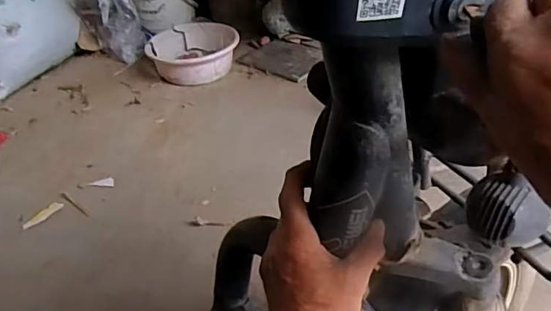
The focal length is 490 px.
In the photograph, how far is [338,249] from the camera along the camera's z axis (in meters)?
0.37

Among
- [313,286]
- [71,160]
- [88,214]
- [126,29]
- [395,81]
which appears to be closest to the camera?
[395,81]

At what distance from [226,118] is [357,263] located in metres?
1.14

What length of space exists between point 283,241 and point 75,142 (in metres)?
1.21

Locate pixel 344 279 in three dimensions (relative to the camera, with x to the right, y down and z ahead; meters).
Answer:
(0.051, 0.092, 0.363)

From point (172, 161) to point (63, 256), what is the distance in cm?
39.1

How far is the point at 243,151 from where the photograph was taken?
4.515 feet

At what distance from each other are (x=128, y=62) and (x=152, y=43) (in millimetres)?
149

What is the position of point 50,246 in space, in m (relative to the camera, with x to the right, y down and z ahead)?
(-0.513, 0.207, 1.103)

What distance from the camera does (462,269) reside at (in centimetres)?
43.5

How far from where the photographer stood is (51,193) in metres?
1.26

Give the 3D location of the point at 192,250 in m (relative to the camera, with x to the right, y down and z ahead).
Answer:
(-0.185, 0.210, 1.079)

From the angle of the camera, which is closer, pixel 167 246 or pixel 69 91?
pixel 167 246

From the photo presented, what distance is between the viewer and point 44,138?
1424 millimetres

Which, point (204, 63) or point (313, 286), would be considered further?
point (204, 63)

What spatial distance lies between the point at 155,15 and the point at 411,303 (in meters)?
1.54

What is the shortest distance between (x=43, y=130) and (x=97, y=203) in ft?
1.28

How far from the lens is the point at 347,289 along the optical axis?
0.36 m

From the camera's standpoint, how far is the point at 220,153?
1363mm

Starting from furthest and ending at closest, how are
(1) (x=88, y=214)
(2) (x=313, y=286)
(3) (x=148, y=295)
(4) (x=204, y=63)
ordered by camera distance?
(4) (x=204, y=63) → (1) (x=88, y=214) → (3) (x=148, y=295) → (2) (x=313, y=286)

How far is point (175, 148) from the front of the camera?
138.8 cm

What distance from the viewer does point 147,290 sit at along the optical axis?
3.271 ft

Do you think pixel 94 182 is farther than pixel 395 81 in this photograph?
Yes
